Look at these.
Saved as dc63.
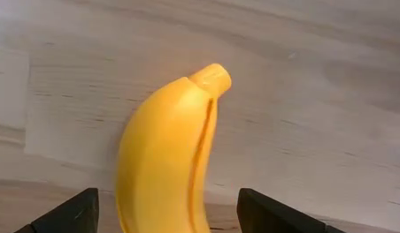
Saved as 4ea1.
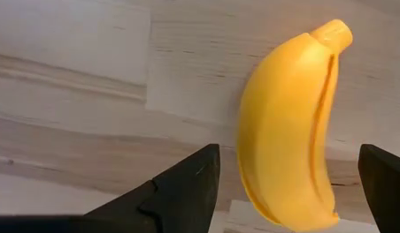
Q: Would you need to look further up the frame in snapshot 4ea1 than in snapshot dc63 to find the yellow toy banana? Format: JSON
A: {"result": "yes"}
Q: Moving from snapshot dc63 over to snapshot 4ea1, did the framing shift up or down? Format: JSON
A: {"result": "down"}
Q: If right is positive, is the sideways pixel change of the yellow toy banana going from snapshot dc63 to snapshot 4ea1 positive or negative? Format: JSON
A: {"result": "positive"}
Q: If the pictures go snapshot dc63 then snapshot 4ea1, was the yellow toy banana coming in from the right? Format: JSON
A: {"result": "no"}
